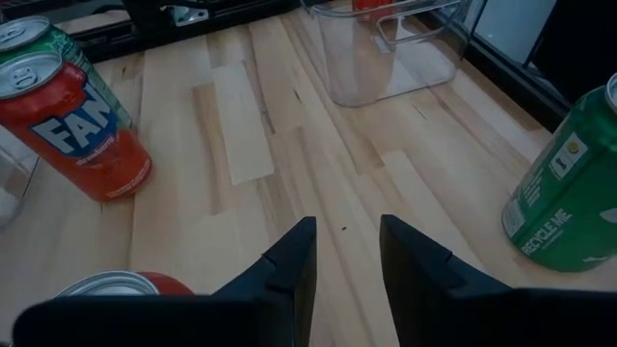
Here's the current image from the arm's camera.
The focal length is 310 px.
The red-and-white can near column 110, row 282 is the target. How far do I shift sideways and vertically to align in centimeters? left 8.5 cm, then down 2.3 cm
State the distance between the gripper fingertips and the red can near column 56, row 114. Give it in centimeters. about 22.4 cm
To grab the green can near column 560, row 211, do I steer left or right? right
find the forward offset of the green can near column 560, row 211 from the fingertips along the gripper's pointing direction
Give it in centimeters. about 5.8 cm
